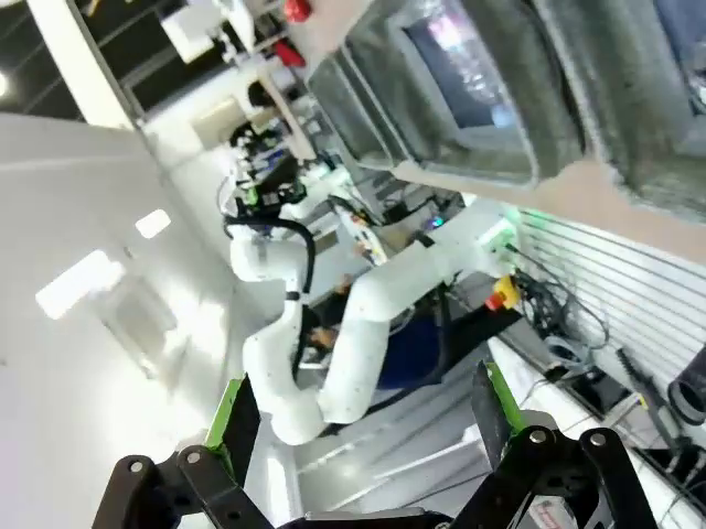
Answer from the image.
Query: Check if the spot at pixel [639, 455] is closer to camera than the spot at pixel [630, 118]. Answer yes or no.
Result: no
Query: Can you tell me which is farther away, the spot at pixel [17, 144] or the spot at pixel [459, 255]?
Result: spot at pixel [17, 144]
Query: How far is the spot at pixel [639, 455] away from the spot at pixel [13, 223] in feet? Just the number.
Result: 10.0
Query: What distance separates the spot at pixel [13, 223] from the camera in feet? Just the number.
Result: 6.2
